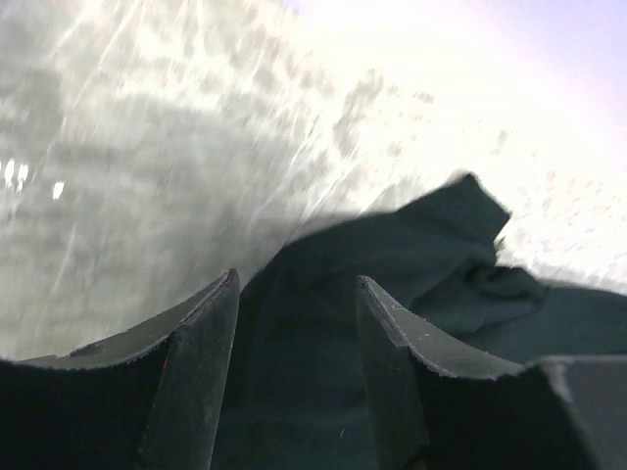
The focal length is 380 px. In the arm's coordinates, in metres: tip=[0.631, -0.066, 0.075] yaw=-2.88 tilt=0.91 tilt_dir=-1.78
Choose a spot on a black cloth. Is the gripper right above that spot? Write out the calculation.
Black cloth: pixel (295, 408)
Spot straight below the gripper: (248, 262)
Error right in the picture ≈ 0.022 m
Error up in the picture ≈ -0.080 m
Picture right, in the arm's axes = (cos(yaw), sin(yaw)) = (cos(-2.88), sin(-2.88)) = (-0.966, -0.259)
Picture up, in the arm's axes = (-sin(yaw), cos(yaw)) = (0.259, -0.966)
Move = error right × picture right + error up × picture up = 0.022 × (-0.966, -0.259) + (-0.080) × (0.259, -0.966) = (-0.042, 0.072) m
Goal = tip + move = (0.631, -0.066) + (-0.042, 0.072) = (0.589, 0.006) m
Length of the move = √((-0.042)² + 0.072²) = 0.083 m
Lined up (within 0.02 m)? 0.083 ≥ 0.02, so no
